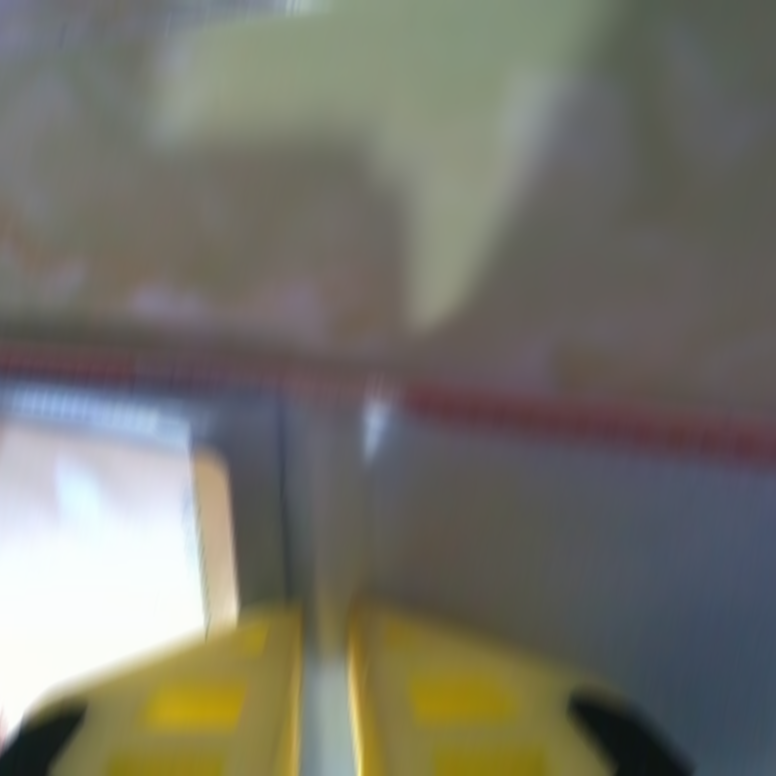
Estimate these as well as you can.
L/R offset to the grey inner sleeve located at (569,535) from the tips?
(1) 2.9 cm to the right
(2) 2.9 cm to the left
1

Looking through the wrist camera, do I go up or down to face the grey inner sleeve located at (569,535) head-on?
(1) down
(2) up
2

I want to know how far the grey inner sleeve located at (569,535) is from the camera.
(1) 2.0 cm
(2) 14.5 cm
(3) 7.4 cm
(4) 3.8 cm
3

